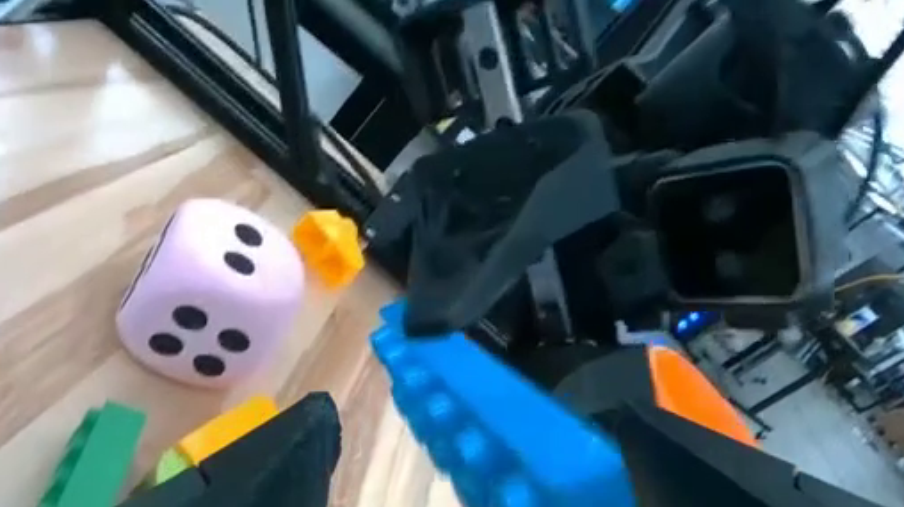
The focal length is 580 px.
Should a centred tool travel away from or towards the left side of the frame to grab the green block @ [88, 481]? towards
Moving a pointer rightward across the image, is the green block @ [88, 481] reached after the yellow block @ [230, 422]? no
